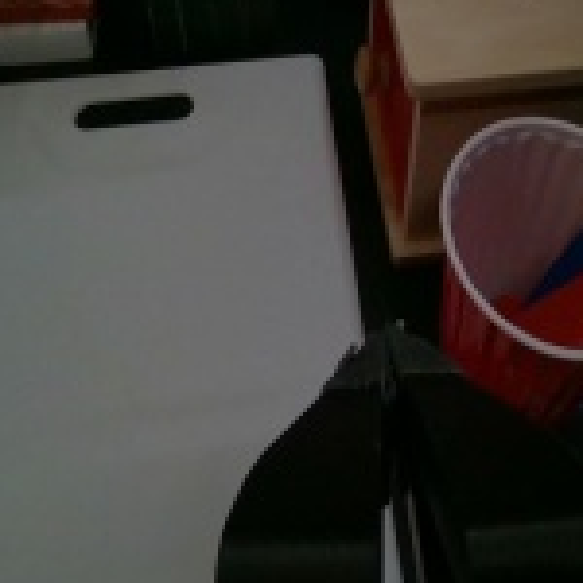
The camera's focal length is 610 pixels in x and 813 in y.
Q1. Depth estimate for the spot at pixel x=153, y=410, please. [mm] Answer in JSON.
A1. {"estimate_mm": 315}

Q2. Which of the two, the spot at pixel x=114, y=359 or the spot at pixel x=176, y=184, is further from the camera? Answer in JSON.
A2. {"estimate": "spot at pixel x=176, y=184"}

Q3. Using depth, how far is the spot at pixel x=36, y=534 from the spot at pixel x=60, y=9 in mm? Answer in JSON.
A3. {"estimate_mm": 276}

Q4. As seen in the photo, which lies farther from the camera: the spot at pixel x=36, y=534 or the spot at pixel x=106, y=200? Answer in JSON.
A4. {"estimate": "spot at pixel x=106, y=200"}

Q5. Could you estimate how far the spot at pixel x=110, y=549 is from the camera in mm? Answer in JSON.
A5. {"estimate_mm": 283}

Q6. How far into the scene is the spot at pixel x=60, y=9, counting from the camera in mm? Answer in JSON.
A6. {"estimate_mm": 438}

